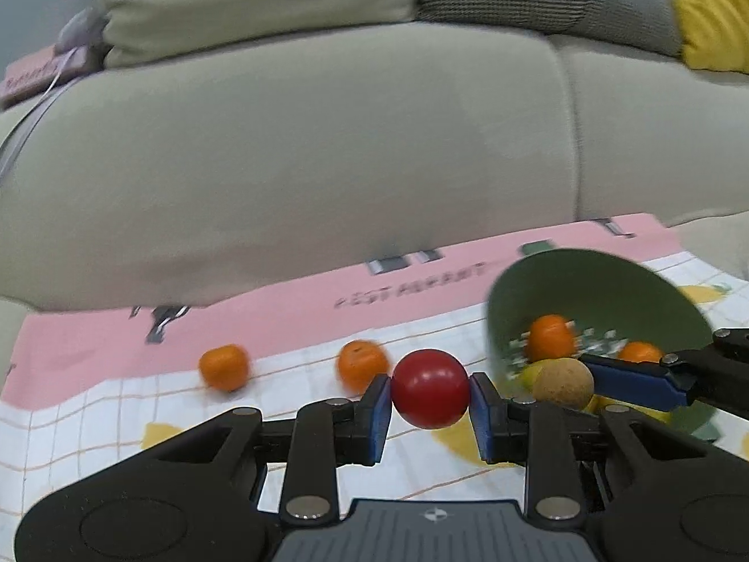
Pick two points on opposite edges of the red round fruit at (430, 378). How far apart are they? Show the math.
Physical size ≈ 2.8 cm
Endpoints: (430, 349), (430, 429)
Size in pixels = 429 - 349 = 80 px
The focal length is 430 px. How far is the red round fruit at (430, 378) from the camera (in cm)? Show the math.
Distance = focal length × physical size / size in pixels = 430 × 2.8 / 80 = 15.1 cm
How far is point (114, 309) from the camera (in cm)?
40.0
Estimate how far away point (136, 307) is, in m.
0.41
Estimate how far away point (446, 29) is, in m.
0.49
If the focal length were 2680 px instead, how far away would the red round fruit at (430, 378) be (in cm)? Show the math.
Distance = focal length × physical size / size in pixels = 2680 × 2.8 / 80 = 93.8 cm
